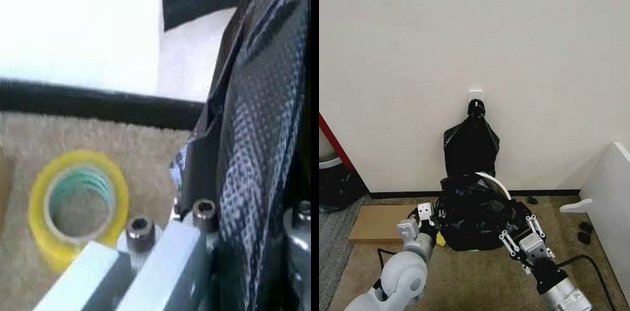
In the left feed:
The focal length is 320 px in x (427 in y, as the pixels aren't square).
Input: Depth of the surface at x=25, y=124 from the viewer, in cm? Format: JSON
Output: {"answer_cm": 51.1}
Input: Depth of the surface at x=93, y=104 from the viewer, in cm? Format: JSON
Output: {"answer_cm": 52.6}
Input: Depth of the surface at x=210, y=3 from the viewer, in cm? Format: JSON
Output: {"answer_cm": 33.2}
Input: Depth of the surface at x=205, y=73 from the viewer, in cm? Format: JSON
Output: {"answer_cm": 48.0}
Input: Depth of the surface at x=69, y=212 from the viewer, in cm? Format: JSON
Output: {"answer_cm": 46.2}
Input: Depth of the surface at x=5, y=285 from the viewer, in cm? Format: JSON
Output: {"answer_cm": 41.9}
